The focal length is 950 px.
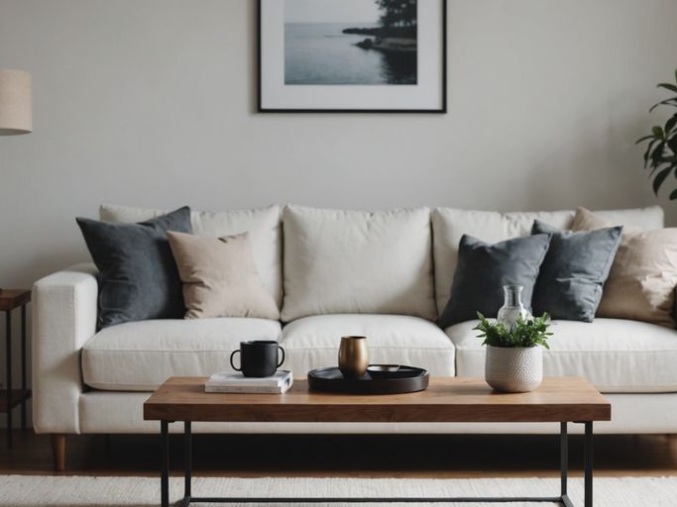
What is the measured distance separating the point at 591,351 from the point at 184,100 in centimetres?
216

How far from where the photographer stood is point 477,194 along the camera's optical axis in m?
4.38

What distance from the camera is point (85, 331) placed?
3.39 m

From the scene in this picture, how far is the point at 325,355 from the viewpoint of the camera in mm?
3303

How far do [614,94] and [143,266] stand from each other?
2259 mm

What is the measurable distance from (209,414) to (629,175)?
267cm

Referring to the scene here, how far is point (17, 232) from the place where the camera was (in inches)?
170

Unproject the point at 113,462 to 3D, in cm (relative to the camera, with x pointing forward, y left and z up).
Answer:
(349, 82, -77)

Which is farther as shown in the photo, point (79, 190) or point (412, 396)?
point (79, 190)

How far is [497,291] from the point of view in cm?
357

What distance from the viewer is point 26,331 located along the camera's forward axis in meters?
4.35

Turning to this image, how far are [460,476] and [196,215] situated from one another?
5.15 ft

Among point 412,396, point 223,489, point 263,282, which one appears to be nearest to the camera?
point 412,396

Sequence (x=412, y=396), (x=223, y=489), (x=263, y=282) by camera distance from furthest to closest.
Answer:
(x=263, y=282) > (x=223, y=489) > (x=412, y=396)

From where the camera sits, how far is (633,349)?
3.28 metres

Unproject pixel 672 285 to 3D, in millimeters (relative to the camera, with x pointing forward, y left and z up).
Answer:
(3608, -1267, -122)

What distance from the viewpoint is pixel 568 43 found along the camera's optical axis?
4.34 m

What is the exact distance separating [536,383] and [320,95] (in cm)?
219

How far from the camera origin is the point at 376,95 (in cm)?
434

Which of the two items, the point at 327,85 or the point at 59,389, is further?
the point at 327,85

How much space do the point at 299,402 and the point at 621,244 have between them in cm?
182

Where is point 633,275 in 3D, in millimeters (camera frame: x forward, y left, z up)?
(3632, -1128, -85)
